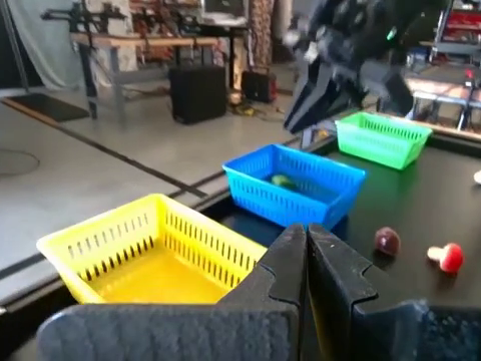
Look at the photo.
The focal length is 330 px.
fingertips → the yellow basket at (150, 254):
26 cm
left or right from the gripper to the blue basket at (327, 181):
Right
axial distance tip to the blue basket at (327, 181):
32 cm
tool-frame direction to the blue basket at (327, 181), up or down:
Down
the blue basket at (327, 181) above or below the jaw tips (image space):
Above
